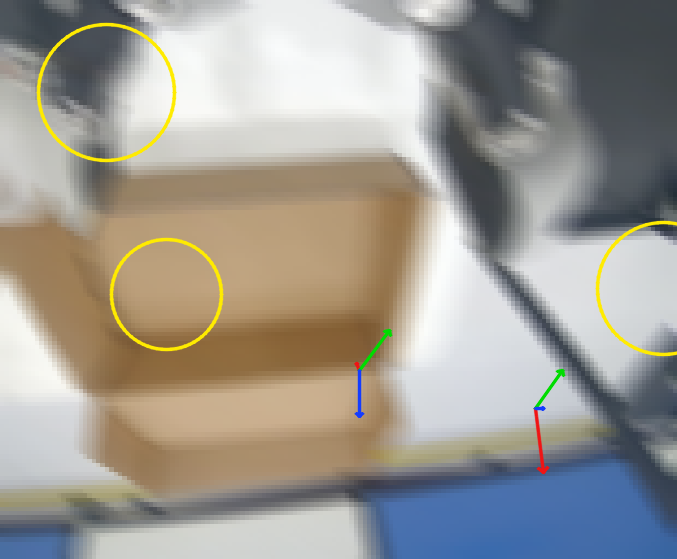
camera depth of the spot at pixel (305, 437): 578 mm
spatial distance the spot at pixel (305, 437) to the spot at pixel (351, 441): 66 mm
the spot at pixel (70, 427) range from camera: 1526 mm
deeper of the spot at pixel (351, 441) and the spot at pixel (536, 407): the spot at pixel (536, 407)
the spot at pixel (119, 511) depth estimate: 2024 mm
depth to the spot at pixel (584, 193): 646 mm
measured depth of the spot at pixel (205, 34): 253 mm
